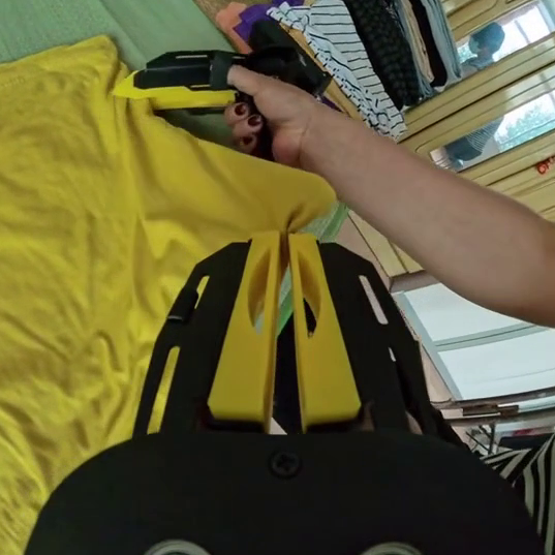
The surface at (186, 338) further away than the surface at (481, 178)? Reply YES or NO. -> NO
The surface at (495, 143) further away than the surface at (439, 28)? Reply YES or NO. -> YES
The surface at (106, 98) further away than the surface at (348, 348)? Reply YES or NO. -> YES
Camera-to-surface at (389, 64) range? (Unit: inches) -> 25.5 inches
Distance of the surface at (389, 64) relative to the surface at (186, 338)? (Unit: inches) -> 35.5 inches
